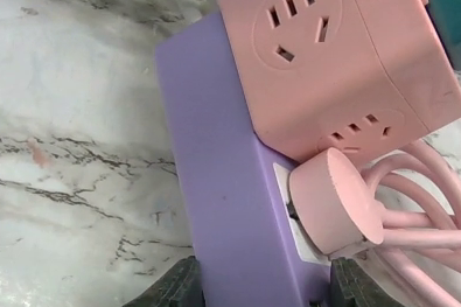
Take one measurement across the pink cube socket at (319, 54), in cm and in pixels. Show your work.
Actual size ≈ 5.8 cm
Edge pixels: (242, 85), (426, 12)
Size in the image = √((426 - 242)² + (85 - 12)²) = 198 px
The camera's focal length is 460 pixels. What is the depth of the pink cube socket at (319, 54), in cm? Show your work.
Depth = focal length × actual size / size in the image = 460 × 5.8 / 198 = 13.5 cm
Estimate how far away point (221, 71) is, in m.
0.151
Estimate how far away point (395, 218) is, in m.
0.178
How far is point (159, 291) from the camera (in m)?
0.114
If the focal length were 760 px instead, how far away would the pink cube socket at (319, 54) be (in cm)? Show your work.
Depth = focal length × actual size / size in the image = 760 × 5.8 / 198 = 22.3 cm
